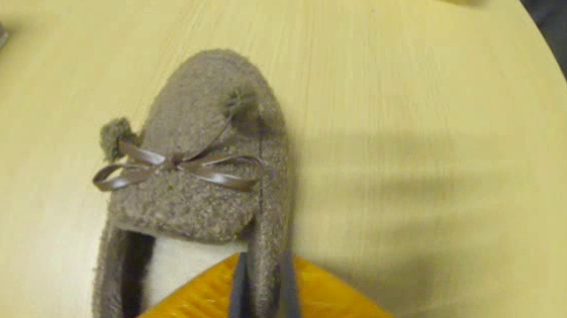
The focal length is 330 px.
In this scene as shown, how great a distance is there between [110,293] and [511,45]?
452 millimetres

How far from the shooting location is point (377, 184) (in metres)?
0.231

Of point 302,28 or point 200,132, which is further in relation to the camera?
point 302,28

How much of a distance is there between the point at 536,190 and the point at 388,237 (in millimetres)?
157

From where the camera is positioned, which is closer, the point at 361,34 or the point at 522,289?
the point at 522,289

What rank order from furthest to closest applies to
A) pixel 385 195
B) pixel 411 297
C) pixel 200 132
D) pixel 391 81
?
pixel 391 81 > pixel 385 195 > pixel 411 297 > pixel 200 132

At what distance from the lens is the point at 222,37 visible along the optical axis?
0.939ft

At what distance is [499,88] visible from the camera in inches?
10.87

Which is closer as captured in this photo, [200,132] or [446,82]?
[200,132]

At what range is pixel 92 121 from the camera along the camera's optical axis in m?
0.243

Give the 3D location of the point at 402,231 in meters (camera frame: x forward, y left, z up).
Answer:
(0.215, -0.082, -0.059)

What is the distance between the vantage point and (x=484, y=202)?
227 millimetres

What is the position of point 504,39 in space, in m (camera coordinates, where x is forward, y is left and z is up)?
(0.304, -0.264, 0.155)

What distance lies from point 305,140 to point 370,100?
0.072 metres

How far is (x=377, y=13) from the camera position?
30.7cm

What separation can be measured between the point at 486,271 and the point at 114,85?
1.153 feet

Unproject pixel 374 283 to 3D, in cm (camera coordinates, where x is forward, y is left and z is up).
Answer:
(19.9, -5.9, -9.5)

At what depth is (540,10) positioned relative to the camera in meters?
0.529

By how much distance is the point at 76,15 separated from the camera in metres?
0.292

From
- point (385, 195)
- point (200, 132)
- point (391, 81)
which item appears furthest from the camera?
point (391, 81)

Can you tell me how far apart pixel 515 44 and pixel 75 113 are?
1.562 ft

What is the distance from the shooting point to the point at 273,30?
0.291 metres

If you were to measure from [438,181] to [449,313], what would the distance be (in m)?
0.115
